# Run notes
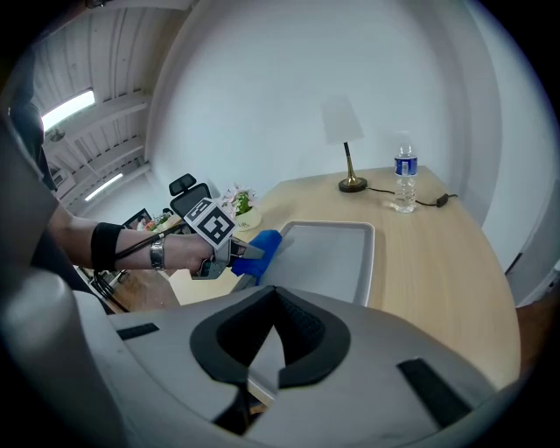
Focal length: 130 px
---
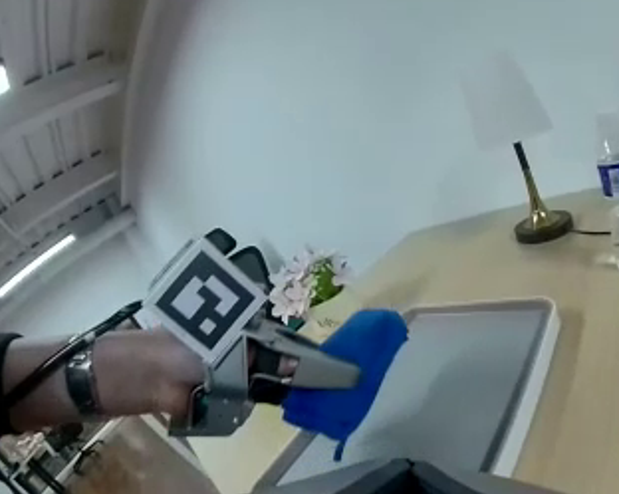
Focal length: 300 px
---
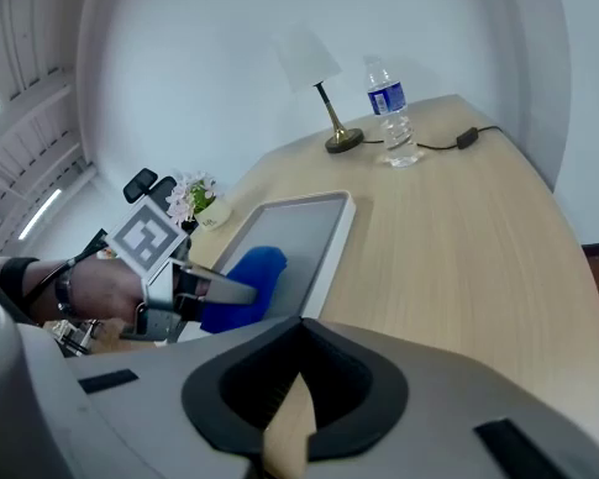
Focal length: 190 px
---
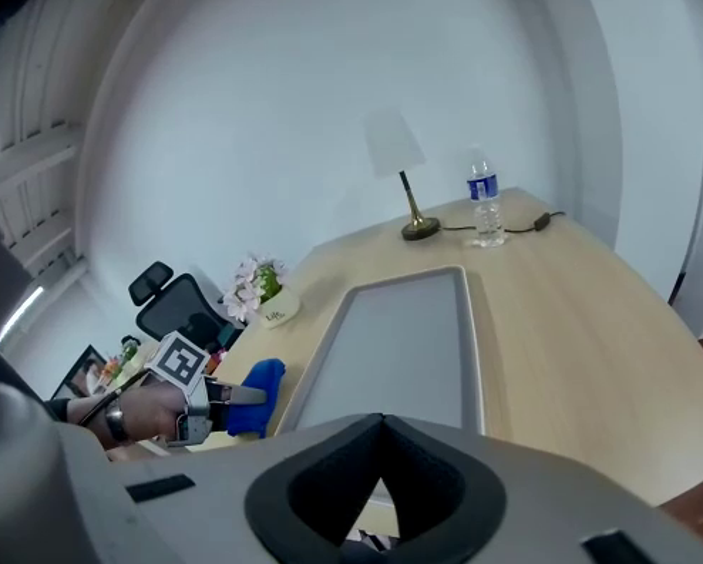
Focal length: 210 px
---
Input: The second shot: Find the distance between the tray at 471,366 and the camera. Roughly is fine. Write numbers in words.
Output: twenty-nine centimetres
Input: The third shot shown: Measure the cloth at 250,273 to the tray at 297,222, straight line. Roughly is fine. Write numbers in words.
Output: fifteen centimetres
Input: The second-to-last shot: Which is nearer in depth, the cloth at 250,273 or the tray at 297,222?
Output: the cloth
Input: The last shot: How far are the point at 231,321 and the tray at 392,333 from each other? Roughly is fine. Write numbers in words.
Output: one hundred sixty-six centimetres
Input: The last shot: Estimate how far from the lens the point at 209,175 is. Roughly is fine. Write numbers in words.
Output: one hundred twelve centimetres
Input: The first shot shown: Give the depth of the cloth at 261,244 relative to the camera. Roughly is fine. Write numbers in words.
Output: thirty-four centimetres
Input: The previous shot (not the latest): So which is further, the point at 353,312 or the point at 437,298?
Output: the point at 353,312
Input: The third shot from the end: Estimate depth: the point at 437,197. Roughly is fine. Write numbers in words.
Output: ninety-nine centimetres
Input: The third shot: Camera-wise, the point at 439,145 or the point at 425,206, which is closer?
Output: the point at 425,206
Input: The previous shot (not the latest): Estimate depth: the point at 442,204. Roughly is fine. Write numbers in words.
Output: twenty-three centimetres
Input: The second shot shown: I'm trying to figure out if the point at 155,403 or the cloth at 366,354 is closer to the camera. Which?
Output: the point at 155,403
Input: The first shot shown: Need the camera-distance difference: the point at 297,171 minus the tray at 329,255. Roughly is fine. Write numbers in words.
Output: sixty-five centimetres
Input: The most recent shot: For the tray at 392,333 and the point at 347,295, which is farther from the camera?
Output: the point at 347,295
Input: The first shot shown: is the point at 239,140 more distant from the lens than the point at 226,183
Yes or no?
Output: no
